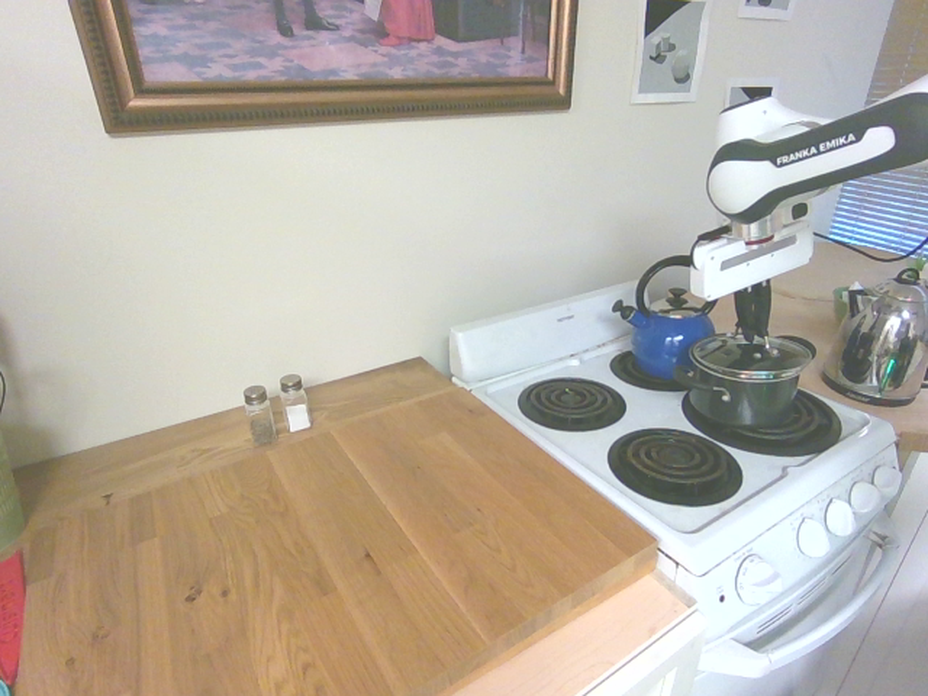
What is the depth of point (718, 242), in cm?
82.0
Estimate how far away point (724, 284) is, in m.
0.827
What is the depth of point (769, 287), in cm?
86.4
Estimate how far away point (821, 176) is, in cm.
59.1
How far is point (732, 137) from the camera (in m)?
0.756
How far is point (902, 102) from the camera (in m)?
0.517
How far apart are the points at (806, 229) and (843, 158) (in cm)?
29.6
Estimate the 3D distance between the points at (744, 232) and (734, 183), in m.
0.153
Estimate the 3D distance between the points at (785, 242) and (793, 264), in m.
0.038
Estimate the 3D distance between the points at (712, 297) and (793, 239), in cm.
15.3
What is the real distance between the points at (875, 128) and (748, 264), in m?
0.305
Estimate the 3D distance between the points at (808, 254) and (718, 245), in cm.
15.8
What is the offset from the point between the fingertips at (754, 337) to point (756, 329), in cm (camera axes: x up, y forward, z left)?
1.1, -1.9, 0.7
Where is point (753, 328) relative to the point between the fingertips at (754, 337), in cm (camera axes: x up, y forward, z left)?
1.3, -2.1, 1.3
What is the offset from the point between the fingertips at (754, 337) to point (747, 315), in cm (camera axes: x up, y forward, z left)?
3.2, -2.8, 2.5
